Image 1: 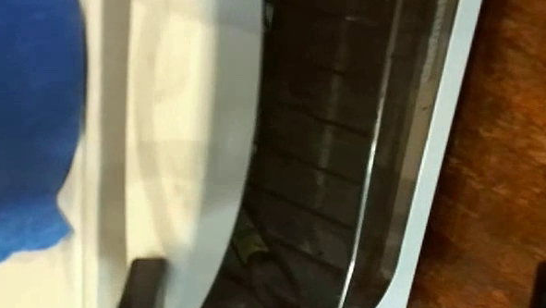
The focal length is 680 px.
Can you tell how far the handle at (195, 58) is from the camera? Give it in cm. 13
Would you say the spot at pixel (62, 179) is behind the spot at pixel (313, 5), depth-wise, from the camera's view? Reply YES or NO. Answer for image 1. NO
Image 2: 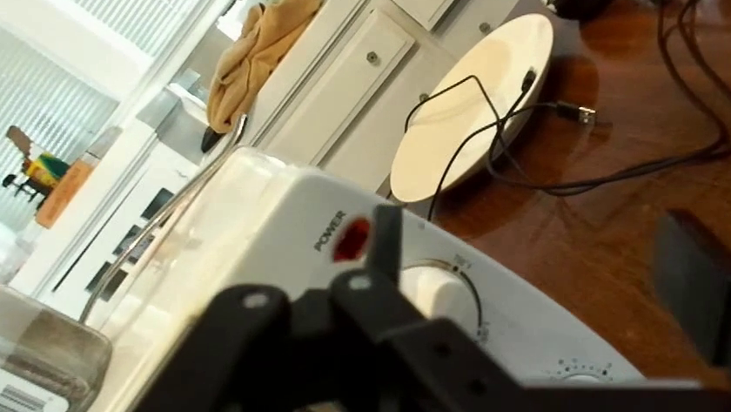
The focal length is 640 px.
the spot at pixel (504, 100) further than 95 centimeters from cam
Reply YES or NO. NO
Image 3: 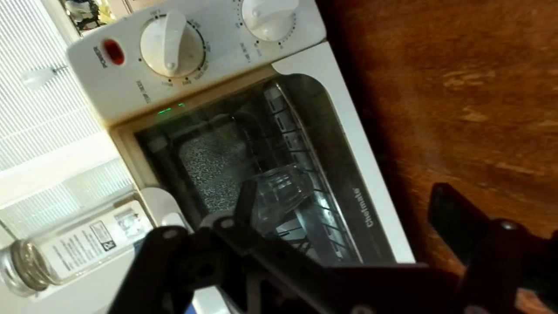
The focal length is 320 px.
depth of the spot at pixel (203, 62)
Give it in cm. 22
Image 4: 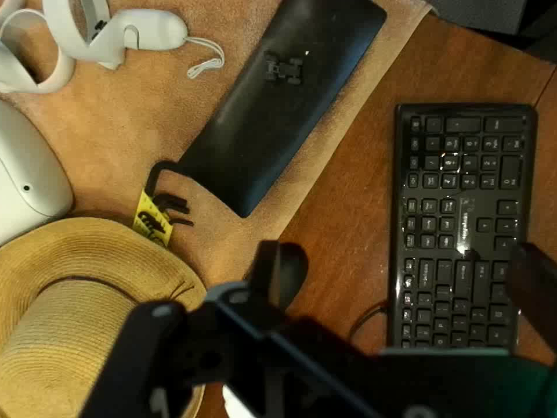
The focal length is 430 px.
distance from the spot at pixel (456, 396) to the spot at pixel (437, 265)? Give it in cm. 39
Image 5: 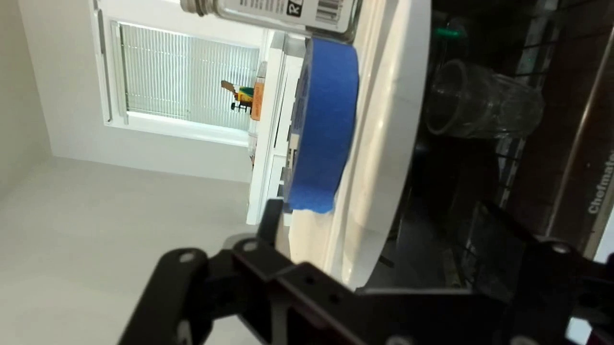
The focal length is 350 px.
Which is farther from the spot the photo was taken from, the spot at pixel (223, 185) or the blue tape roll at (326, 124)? spot at pixel (223, 185)
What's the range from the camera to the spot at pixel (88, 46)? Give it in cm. 197
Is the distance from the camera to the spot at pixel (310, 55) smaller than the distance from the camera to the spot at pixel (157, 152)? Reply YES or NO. YES
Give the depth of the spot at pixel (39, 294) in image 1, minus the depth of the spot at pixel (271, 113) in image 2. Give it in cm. -150
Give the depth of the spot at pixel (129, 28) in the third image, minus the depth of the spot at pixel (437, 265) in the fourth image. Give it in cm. -24
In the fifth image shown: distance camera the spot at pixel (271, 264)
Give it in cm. 10
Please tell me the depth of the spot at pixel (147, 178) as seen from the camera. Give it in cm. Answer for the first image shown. 15
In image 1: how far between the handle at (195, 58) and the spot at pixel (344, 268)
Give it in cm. 18
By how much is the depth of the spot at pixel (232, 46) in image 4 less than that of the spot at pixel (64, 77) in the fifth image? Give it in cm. 159
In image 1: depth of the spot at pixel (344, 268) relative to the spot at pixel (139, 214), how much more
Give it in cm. 14
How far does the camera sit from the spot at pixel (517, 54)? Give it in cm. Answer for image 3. 16
